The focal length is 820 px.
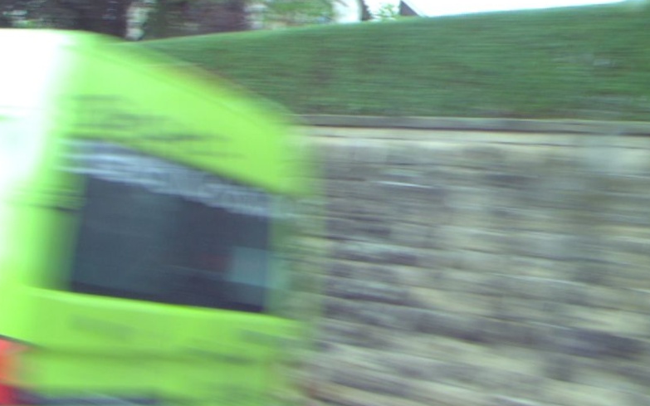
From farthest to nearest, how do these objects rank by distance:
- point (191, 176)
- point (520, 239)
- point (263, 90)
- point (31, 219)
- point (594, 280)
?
point (263, 90)
point (520, 239)
point (594, 280)
point (191, 176)
point (31, 219)

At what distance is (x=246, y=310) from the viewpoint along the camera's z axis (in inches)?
167

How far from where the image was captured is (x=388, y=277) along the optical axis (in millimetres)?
8068

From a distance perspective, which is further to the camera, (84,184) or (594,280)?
(594,280)

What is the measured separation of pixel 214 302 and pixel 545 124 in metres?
4.43

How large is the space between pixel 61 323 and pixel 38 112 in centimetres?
82

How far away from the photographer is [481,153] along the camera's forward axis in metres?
7.84

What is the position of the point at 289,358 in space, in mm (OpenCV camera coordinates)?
(-199, 837, 4570)

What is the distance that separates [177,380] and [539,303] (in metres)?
4.14

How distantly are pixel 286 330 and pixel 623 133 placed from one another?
13.0 ft

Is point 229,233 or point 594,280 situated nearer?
point 229,233

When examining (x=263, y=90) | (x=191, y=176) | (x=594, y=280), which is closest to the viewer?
(x=191, y=176)

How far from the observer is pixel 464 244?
7715mm

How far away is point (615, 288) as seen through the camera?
22.2 ft

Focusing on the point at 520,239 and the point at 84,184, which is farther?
the point at 520,239

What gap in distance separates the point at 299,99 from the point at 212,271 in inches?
230

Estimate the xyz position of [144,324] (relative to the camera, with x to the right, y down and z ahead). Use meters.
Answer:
(-0.80, 0.53, 3.74)

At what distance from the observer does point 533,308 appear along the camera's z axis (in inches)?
281

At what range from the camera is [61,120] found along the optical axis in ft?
11.6

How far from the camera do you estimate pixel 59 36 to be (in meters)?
3.62

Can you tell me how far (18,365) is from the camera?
332 centimetres

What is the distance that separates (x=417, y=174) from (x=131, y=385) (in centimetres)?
497

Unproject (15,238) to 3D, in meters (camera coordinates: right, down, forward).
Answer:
(-1.21, 0.14, 3.37)
